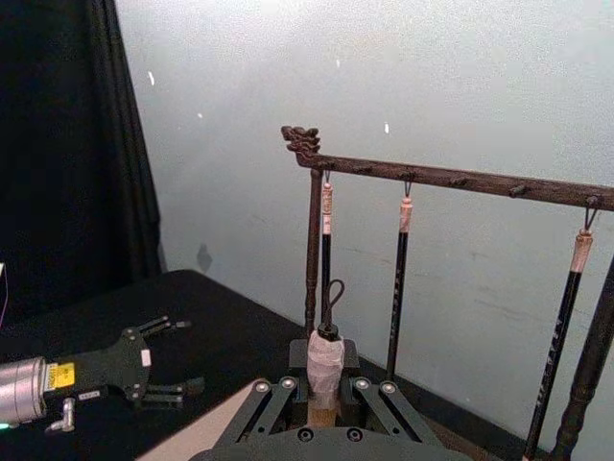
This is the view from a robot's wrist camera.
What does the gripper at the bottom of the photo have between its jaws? A brush-like item with a pale wrapped part and a dark loop
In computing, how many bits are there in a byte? Eight bits
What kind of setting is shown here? It is a table covered in black cloth, next to a pale grey wall.
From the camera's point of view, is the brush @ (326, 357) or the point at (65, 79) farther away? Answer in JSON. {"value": "point at (65, 79)"}
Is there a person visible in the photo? No, there is no person in view.
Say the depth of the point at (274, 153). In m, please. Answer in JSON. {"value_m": 0.638}
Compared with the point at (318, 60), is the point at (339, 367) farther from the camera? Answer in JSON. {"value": false}
